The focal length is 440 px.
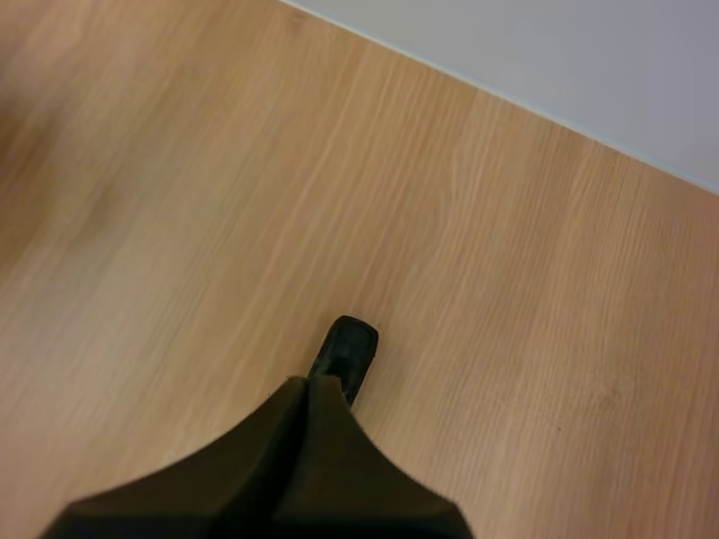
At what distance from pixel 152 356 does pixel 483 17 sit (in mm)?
314

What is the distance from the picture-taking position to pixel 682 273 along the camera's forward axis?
0.398 m

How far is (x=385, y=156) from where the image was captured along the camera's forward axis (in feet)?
1.236

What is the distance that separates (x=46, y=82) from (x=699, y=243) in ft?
1.911

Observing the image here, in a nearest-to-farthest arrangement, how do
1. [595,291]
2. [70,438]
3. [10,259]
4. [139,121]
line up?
[70,438]
[10,259]
[139,121]
[595,291]

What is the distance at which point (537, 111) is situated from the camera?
0.362 meters

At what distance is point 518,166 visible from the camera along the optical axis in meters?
0.399

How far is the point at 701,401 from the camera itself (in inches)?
14.06

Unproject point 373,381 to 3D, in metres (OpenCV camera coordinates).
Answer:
(0.008, 0.076, 0.307)

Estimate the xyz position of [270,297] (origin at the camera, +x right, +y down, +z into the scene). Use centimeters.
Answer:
(-6.6, 1.7, 31.3)

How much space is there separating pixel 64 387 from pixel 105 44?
0.915 feet

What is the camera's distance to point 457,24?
1.012 ft

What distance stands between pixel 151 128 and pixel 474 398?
323 mm

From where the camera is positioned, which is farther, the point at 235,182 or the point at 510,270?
the point at 510,270

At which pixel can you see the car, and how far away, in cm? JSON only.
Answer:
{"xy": [349, 352], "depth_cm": 29.0}

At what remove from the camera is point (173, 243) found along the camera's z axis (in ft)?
1.022

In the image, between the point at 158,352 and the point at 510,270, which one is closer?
the point at 158,352

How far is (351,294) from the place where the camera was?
0.326 m
